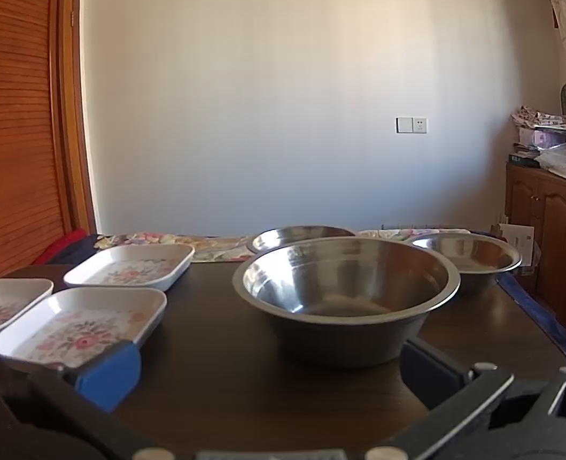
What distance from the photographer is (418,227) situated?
85.23 inches

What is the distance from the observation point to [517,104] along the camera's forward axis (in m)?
1.92

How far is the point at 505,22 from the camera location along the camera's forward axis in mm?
1809

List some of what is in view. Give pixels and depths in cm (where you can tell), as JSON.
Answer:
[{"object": "large bowl", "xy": [345, 295]}, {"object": "plates", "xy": [83, 327], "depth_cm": 29.7}]

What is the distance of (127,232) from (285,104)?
1.24 meters

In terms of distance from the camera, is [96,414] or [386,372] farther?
[386,372]

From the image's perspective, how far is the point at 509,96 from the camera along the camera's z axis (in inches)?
75.48

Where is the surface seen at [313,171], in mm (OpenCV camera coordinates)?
(168, -322, 2155)

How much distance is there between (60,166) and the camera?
48.69 inches

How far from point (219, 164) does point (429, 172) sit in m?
1.18

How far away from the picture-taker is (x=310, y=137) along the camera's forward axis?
2114mm

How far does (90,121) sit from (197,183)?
82.3 cm

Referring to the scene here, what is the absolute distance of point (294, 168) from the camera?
7.098ft

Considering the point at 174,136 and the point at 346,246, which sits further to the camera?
the point at 174,136

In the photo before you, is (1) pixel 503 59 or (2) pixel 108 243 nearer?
(2) pixel 108 243

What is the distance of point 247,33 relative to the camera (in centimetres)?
200.4

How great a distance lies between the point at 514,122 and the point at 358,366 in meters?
2.20

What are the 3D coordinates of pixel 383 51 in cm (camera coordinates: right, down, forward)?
(55.0, -97.9, 195.7)
